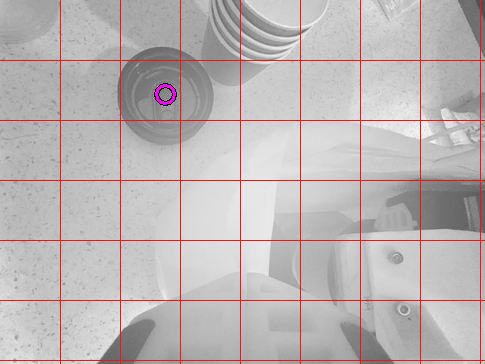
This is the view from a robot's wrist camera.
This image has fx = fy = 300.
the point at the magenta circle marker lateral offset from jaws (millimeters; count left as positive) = 83
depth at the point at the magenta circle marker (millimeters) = 296
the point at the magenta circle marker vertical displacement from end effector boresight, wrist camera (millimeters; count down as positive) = -16
